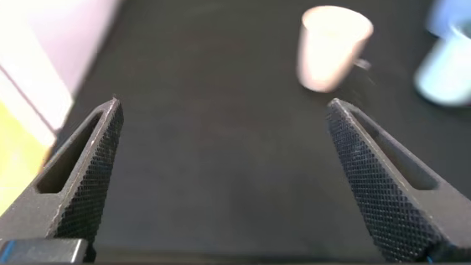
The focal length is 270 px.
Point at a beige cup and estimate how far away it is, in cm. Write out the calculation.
Position in the image: (330, 47)
Edges: (329, 91), (339, 6)
Size in the image = √((339 - 329)² + (91 - 6)²) = 86 px
Actual size ≈ 12.2 cm
Distance = focal length · actual size / size in the image = 270 · 12.2 / 86 = 38.3 cm
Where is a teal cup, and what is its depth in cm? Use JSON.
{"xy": [448, 68], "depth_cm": 33.0}
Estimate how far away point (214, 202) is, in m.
0.318
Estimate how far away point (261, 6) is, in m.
0.623
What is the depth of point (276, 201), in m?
0.313
